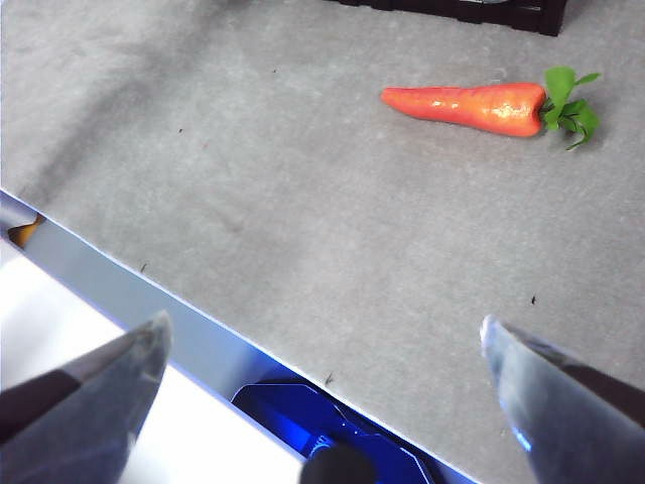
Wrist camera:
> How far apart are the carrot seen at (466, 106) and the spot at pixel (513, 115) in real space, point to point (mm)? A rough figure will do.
About 39 mm.
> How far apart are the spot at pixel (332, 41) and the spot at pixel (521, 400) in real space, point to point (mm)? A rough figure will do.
About 447 mm.
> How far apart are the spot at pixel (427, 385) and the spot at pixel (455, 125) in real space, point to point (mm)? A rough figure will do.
About 222 mm.
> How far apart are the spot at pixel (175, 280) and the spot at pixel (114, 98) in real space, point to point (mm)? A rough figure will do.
About 271 mm.
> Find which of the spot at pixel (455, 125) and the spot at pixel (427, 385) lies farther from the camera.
The spot at pixel (455, 125).
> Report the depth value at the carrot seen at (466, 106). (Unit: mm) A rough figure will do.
About 373 mm.
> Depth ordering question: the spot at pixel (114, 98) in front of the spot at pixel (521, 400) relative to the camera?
No.
